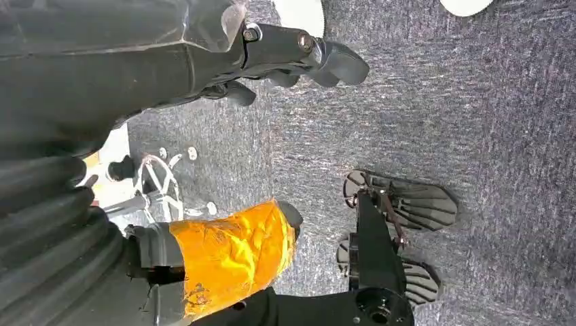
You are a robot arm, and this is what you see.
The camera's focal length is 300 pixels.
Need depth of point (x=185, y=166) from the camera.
111.2 centimeters

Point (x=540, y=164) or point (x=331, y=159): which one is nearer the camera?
point (x=540, y=164)

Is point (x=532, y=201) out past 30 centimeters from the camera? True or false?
true

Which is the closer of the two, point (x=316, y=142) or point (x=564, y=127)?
point (x=564, y=127)

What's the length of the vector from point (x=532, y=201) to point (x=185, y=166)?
101.2 centimeters

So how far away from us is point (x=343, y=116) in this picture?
68.9 centimeters

